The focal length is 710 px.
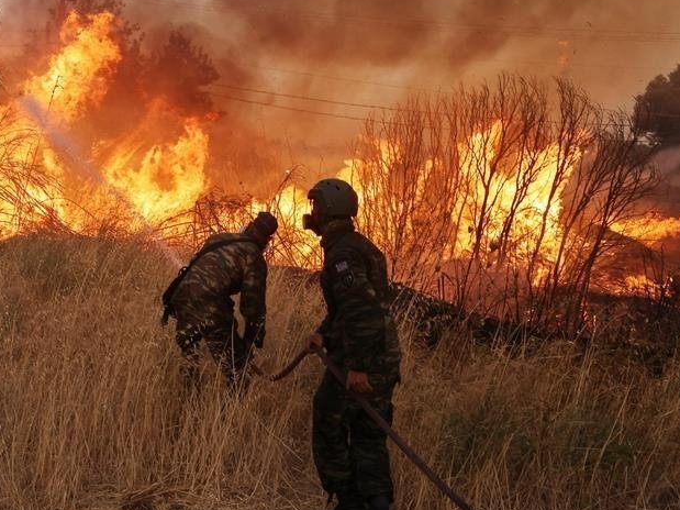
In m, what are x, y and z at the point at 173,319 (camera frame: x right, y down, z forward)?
(-1.33, 0.51, 5.58)

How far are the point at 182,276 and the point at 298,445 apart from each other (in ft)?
4.34

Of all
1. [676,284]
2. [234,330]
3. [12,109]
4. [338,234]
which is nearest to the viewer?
[338,234]

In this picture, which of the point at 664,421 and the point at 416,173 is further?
the point at 416,173

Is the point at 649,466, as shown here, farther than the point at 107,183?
No

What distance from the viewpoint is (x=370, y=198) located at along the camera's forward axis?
8340 mm

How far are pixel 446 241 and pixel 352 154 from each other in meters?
1.63

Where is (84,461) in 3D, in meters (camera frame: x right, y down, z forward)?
(-1.35, 1.09, 3.66)

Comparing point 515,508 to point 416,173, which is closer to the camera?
point 515,508

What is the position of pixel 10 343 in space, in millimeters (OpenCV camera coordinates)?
(-2264, 608, 4733)

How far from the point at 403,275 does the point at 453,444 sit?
146 inches

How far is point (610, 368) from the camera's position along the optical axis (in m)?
5.21

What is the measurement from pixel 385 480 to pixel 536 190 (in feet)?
17.5

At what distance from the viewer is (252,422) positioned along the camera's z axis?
4.11 meters

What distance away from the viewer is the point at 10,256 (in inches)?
327

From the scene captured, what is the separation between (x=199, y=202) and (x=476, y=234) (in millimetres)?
3722

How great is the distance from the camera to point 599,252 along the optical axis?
7001 mm

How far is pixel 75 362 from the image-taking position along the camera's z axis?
4.30 m

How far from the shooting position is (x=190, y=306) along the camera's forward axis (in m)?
4.53

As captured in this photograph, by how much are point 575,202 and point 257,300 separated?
4.39 m

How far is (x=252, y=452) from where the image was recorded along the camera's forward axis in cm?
394

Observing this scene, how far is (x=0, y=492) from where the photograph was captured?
3.39 metres

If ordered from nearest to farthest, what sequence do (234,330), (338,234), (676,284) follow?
(338,234) < (234,330) < (676,284)
